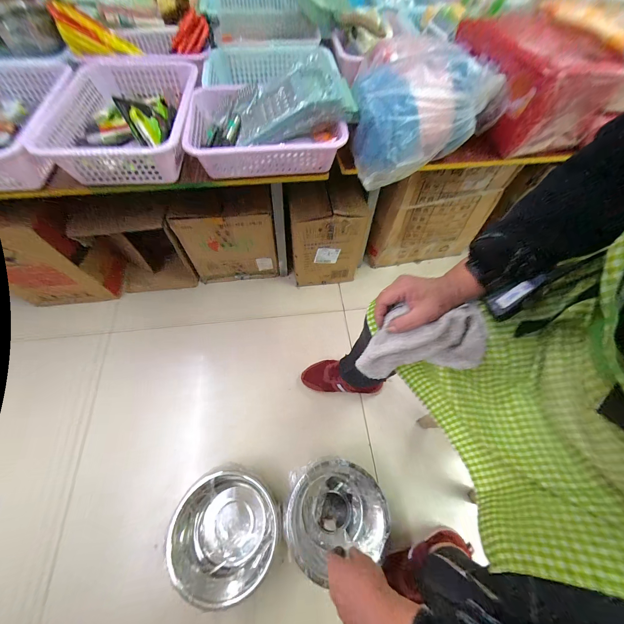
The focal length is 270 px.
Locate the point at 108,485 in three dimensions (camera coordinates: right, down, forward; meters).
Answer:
(-0.588, 0.502, 0.779)

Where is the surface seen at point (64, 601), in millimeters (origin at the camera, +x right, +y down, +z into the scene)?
(-594, 694, 647)

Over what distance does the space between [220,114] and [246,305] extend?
2.013 feet

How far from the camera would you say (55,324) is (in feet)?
2.924

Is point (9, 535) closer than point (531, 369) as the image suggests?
No

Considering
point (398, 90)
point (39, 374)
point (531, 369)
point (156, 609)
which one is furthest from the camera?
point (39, 374)

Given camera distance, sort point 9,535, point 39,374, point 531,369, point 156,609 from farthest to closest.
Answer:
point 39,374 > point 9,535 > point 156,609 > point 531,369

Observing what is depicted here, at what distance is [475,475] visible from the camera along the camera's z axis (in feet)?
1.384

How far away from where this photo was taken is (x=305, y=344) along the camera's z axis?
89.8 centimetres

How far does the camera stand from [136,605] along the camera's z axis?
626 millimetres

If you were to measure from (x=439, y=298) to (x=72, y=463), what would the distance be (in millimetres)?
1099

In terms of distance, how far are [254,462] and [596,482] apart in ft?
2.168

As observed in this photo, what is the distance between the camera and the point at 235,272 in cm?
95.1

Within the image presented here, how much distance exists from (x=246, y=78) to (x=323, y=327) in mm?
736

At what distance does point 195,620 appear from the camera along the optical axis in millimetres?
605

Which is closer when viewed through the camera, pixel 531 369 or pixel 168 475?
pixel 531 369

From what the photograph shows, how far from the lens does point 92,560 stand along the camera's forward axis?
688 mm

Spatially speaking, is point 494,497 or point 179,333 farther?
point 179,333

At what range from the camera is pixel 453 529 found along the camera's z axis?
0.640m

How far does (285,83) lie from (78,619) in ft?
4.117

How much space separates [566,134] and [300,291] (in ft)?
2.673

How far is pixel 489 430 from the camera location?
1.288 ft

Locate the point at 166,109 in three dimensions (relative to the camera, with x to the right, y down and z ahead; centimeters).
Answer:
(-31.3, -43.5, 58.0)
